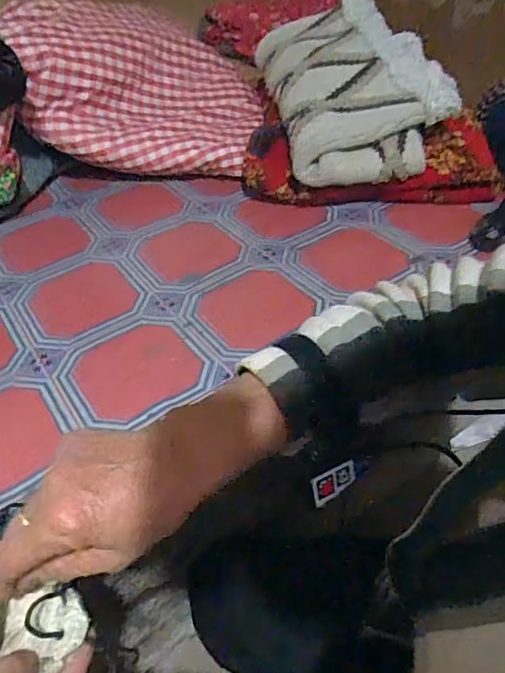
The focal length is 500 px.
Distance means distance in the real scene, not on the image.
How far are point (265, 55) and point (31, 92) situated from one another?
1.433ft

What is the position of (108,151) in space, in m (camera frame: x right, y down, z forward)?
(-0.236, -0.302, 0.829)

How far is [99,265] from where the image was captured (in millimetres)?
730

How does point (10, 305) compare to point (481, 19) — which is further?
point (481, 19)

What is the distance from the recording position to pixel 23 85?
2.495 ft

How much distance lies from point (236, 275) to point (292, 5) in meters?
1.061

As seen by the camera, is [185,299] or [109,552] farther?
[185,299]

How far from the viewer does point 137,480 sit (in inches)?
11.07

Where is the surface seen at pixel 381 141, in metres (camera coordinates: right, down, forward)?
(0.187, -0.283, 0.736)

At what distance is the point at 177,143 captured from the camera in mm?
859

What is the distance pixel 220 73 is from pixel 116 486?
0.968 metres

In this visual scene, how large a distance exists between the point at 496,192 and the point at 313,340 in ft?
1.954

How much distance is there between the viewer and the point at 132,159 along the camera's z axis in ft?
2.784

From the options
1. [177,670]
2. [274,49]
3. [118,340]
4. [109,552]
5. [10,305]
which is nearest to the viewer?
[109,552]

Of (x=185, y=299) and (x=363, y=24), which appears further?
(x=363, y=24)

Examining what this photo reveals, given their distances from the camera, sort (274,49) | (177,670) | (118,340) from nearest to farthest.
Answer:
(177,670) < (118,340) < (274,49)

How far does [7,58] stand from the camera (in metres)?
0.717

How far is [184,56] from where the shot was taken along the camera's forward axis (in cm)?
97.5

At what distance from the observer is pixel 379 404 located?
34.8cm

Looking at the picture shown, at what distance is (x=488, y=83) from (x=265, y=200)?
0.462 metres

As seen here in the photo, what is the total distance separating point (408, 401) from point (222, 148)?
2.158 ft

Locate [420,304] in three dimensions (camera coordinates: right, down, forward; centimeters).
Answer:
(11.4, -2.2, 34.0)

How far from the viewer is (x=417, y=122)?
2.395 ft
